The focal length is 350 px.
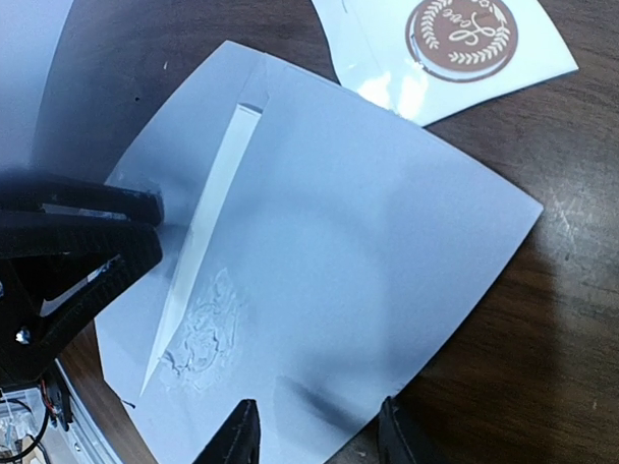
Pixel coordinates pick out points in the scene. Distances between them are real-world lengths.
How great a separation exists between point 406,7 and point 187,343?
15.4 centimetres

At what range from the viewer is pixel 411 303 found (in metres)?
0.09

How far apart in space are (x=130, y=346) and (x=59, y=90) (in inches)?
12.45

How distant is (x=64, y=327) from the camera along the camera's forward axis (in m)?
0.10

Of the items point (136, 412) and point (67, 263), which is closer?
point (67, 263)

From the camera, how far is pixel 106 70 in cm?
21.2

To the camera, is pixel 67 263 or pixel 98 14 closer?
pixel 67 263

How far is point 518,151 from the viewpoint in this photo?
0.244 ft

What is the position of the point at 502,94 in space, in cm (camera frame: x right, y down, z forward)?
(5.0, -3.6, 7.5)

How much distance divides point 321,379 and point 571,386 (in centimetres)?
7.5

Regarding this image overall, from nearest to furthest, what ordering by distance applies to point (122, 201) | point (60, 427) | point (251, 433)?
point (251, 433)
point (122, 201)
point (60, 427)

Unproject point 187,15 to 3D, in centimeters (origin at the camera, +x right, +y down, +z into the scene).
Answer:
(-6.6, -11.6, 15.3)

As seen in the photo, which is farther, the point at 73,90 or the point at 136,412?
the point at 73,90

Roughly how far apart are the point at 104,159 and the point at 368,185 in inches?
7.42

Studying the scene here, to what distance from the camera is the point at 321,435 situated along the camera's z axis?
104 millimetres

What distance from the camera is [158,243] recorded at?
0.391 ft

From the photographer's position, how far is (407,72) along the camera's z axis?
0.09 m

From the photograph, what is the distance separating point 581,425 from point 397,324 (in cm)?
6.2

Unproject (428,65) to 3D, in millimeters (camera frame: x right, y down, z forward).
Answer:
(33, -47, 86)

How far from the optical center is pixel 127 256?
111 mm

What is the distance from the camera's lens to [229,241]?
126 millimetres

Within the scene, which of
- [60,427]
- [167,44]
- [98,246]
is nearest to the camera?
[98,246]

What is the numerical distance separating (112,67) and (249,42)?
15.0 centimetres
